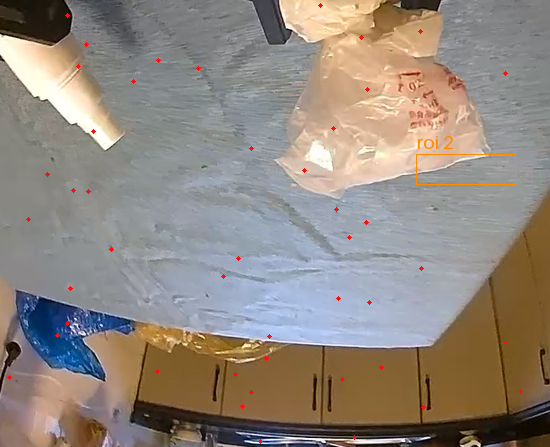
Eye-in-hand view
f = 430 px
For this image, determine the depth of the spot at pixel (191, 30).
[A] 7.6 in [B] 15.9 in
[A]
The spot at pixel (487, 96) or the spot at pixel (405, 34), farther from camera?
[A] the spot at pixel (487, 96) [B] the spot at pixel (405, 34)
[A]
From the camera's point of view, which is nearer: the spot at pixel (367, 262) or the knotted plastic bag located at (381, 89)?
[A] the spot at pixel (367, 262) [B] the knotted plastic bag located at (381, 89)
[B]
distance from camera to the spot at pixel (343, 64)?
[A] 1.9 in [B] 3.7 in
[B]
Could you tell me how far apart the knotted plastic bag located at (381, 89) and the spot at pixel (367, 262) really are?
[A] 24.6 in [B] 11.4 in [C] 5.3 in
[B]
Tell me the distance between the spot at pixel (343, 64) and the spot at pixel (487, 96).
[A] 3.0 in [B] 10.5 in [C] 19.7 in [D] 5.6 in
[D]
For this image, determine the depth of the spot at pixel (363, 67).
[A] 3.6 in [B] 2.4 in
[A]
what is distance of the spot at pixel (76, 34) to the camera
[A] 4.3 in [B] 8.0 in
[B]
